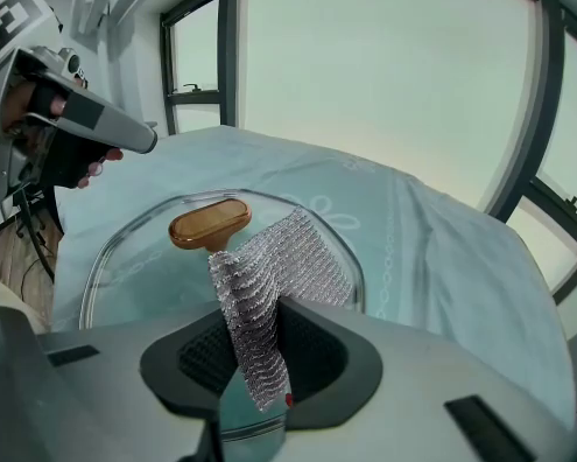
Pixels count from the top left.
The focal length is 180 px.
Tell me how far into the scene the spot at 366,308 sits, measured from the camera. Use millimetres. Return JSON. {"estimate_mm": 172}
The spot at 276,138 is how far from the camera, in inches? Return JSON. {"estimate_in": 25.0}
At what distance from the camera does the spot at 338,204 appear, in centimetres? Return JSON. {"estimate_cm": 31.3}
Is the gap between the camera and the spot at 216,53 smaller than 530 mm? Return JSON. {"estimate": false}
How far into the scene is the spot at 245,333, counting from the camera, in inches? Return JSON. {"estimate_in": 3.4}
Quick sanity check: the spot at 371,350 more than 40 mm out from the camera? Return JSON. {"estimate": true}
